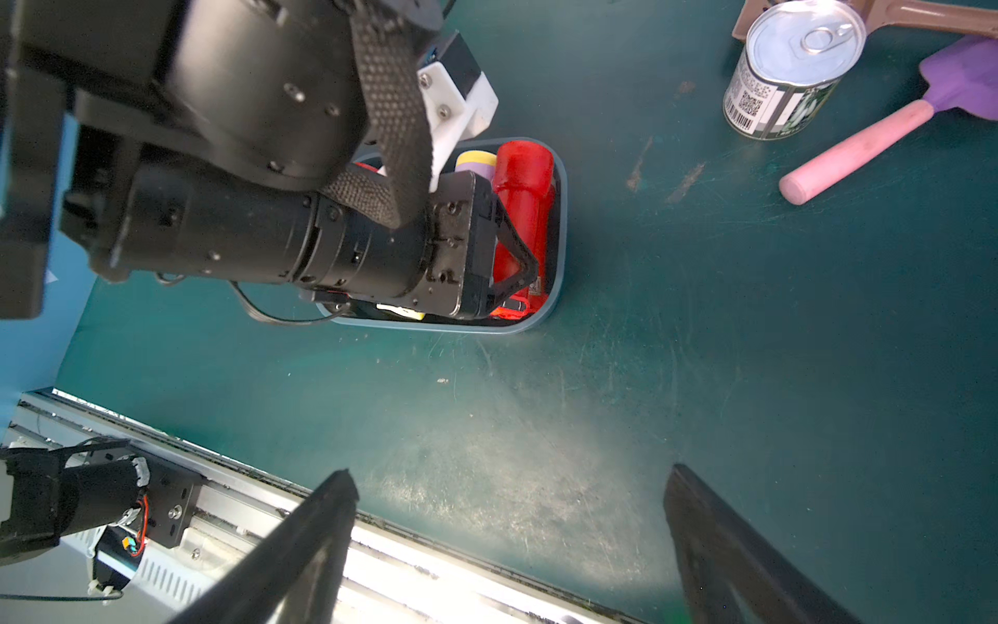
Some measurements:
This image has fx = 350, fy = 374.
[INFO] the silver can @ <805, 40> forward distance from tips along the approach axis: 26.0 centimeters
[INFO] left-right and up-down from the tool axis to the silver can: 23.4 centimeters to the right / 13.3 centimeters up
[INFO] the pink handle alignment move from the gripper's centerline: 27.7 centimeters to the right / 6.0 centimeters up
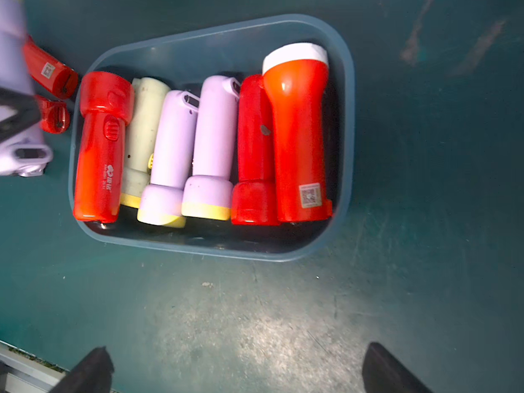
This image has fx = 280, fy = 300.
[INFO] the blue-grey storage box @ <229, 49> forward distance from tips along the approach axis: 20.1 centimeters
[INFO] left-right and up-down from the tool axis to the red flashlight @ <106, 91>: 10.7 centimeters to the left / 6.1 centimeters up
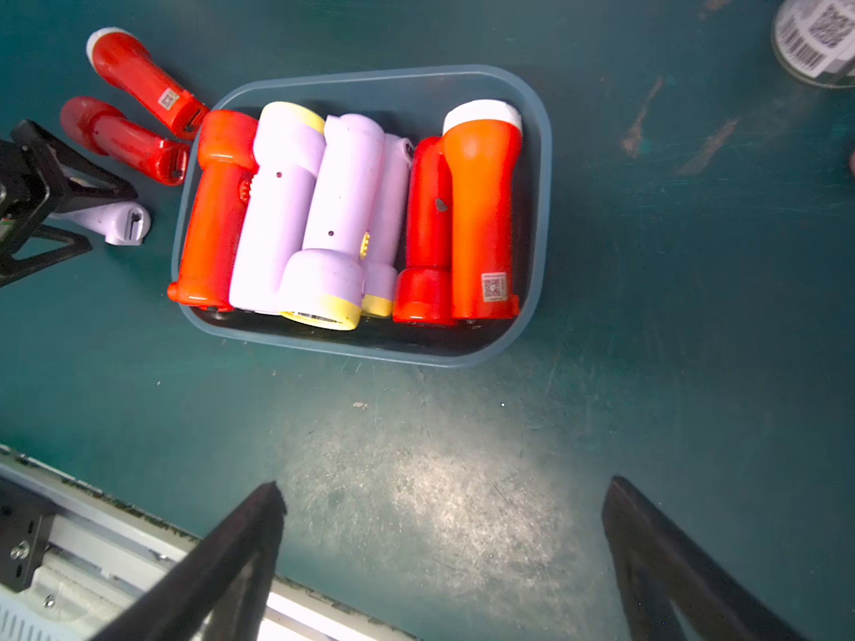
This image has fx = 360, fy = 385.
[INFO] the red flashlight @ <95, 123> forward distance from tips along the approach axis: 29.1 centimeters
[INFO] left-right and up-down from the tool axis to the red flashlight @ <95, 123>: 30.5 centimeters to the left / 8.0 centimeters up
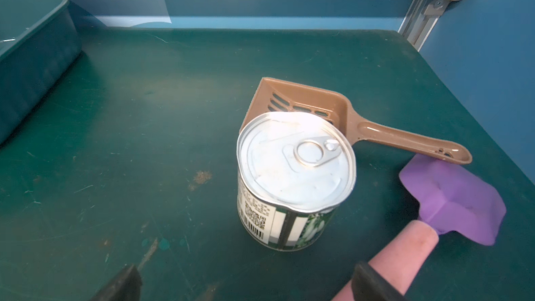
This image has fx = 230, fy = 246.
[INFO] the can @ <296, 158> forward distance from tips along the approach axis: 7.2 centimeters
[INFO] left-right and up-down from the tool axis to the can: 3.8 centimeters to the right / 1.7 centimeters up
